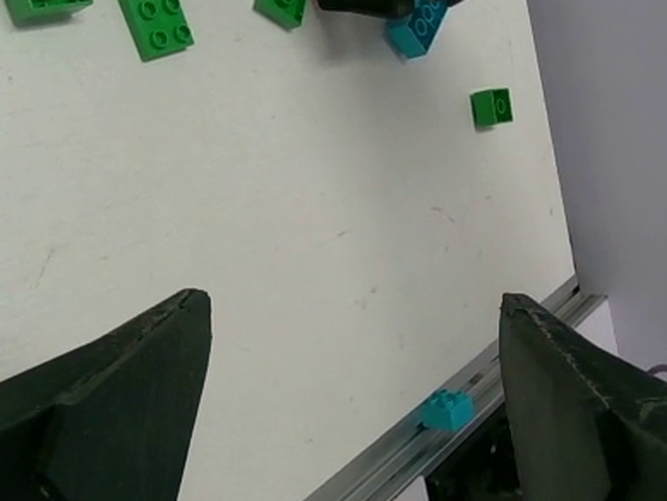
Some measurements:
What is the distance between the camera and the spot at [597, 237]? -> Approximately 31 in.
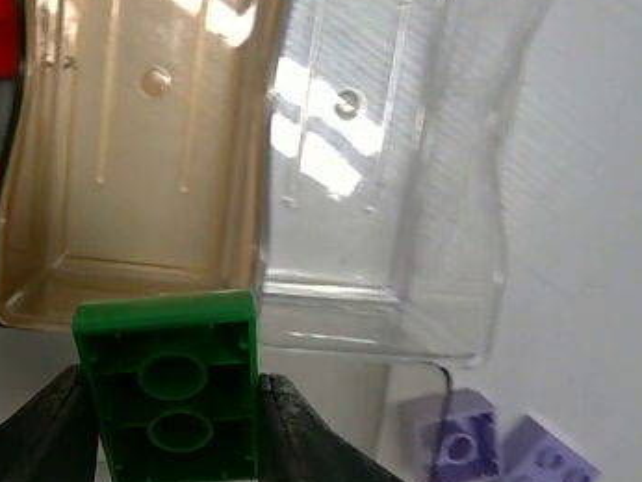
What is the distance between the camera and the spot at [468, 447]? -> Approximately 12 in.
